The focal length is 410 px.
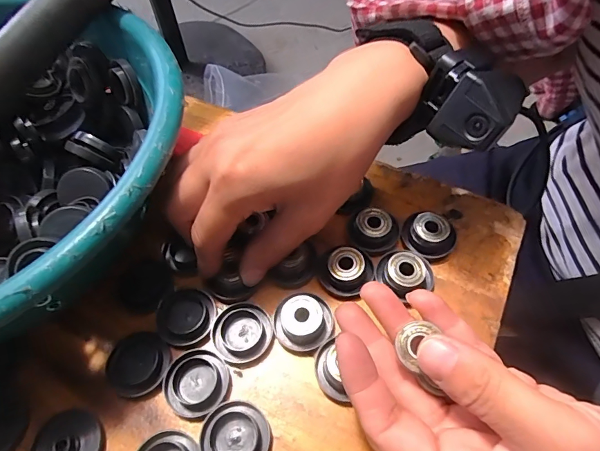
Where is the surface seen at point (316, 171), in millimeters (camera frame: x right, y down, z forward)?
(8, -25, 186)

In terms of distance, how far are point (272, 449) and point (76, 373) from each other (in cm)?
11.4

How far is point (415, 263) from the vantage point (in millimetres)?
232

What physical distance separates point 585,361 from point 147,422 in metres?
0.308

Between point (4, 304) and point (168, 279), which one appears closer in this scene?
point (4, 304)

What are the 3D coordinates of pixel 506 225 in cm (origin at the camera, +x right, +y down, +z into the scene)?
(13.1, 0.0, 25.9)

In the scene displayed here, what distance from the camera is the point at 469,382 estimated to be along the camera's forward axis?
0.487ft

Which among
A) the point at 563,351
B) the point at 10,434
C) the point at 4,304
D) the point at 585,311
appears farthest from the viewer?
the point at 563,351

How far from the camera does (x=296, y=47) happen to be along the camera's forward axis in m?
1.257

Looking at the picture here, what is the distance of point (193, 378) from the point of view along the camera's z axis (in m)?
0.212

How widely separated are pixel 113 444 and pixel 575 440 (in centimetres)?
19.7

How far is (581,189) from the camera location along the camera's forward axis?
31.1 centimetres

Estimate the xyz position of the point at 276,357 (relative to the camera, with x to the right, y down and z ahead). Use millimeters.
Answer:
(-13, 71, 219)

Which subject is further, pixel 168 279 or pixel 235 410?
pixel 168 279

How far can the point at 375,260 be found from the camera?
250 millimetres

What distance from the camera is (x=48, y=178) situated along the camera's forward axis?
0.881 feet

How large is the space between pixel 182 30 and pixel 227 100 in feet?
1.921

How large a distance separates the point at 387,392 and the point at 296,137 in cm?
11.5

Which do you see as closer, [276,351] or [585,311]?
[276,351]

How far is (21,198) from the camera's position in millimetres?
261

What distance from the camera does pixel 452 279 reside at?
0.241 metres

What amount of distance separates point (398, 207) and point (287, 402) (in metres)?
0.140

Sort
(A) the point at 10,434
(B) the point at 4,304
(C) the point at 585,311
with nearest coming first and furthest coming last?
(B) the point at 4,304 → (A) the point at 10,434 → (C) the point at 585,311
